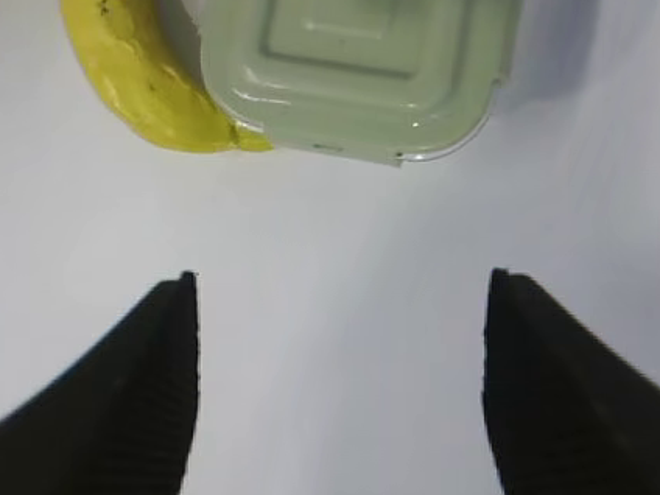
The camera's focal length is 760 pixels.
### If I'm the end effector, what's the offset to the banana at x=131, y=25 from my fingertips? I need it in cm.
left 7.5, then up 0.1, then forward 19.2

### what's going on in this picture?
two dark gripper fingers are over a white surface, with a banana and a pale green lidded container near the top.

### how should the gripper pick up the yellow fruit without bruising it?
close the jaws slowly around its middle and squeeze only lightly.

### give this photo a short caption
banana beside a green lidded container

